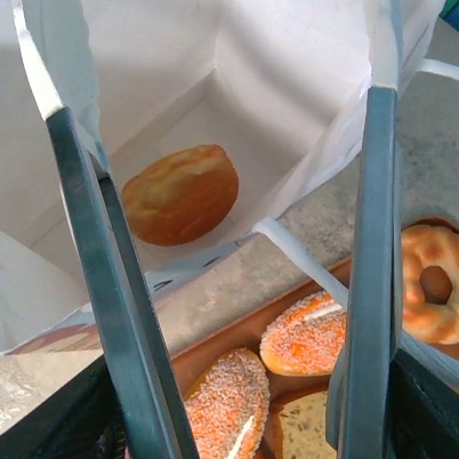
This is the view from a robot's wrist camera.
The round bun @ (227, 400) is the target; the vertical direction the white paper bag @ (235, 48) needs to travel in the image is down.
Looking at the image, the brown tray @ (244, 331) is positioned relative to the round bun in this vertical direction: up.
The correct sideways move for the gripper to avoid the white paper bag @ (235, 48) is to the right.
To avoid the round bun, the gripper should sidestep right.
